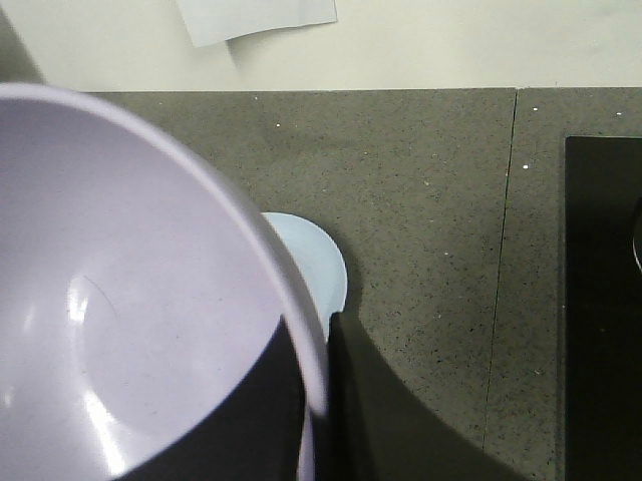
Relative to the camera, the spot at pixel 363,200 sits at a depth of 61 cm.
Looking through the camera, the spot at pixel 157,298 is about 16 cm away.
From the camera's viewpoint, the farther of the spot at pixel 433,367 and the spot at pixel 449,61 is the spot at pixel 449,61.
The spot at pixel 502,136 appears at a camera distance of 63 cm.
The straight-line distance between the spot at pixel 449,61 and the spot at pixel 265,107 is 29 cm.
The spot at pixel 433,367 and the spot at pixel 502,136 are 32 cm apart.
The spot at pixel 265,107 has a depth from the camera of 79 cm.
